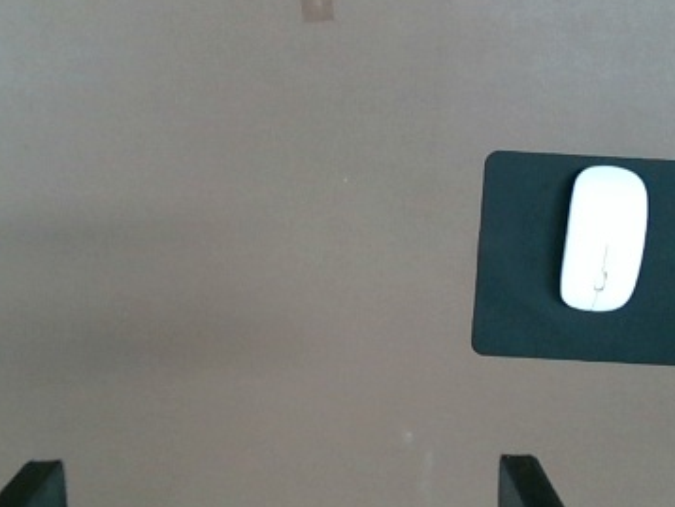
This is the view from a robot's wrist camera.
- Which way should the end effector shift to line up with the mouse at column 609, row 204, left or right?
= right
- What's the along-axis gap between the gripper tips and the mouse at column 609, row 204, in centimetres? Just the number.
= 38.9
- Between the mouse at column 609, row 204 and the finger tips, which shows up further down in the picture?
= the finger tips
